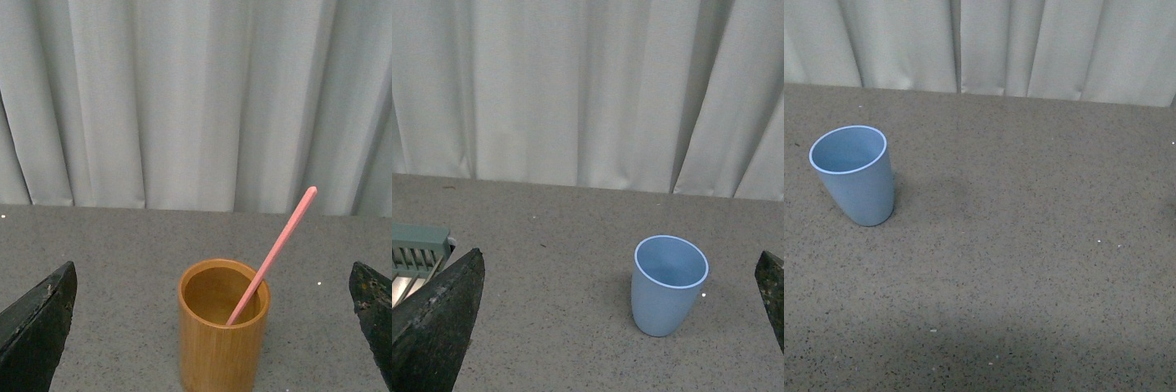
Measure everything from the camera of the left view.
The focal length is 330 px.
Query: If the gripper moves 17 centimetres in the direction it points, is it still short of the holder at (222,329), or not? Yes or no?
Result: no
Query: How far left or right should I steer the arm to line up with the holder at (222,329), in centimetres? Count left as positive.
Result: -2.7
